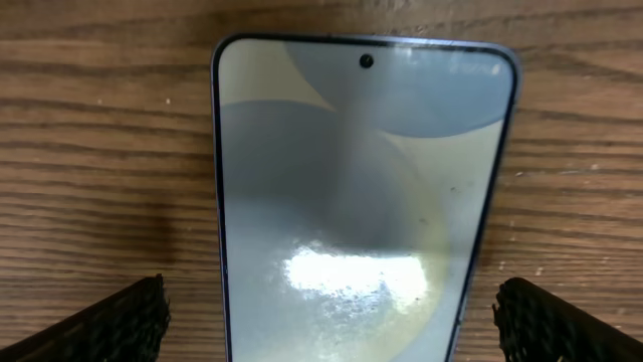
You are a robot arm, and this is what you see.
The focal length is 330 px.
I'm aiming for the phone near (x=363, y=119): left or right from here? right
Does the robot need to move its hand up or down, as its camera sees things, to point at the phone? up
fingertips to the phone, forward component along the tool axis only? 1.9 centimetres
